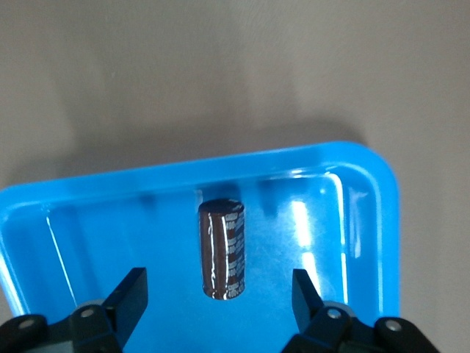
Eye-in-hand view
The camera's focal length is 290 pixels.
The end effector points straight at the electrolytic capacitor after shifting 0.00 metres right and 0.02 metres up.
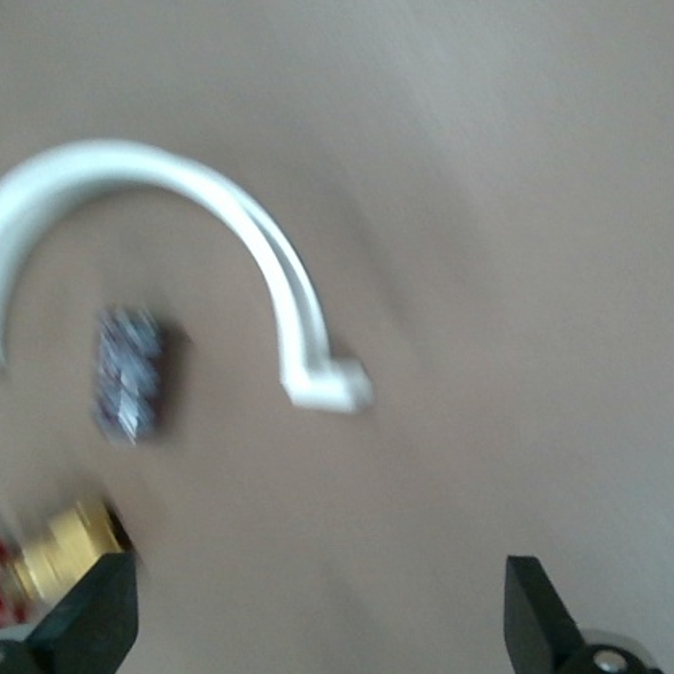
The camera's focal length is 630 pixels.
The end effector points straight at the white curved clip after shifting 0.09 metres left and 0.13 metres up.
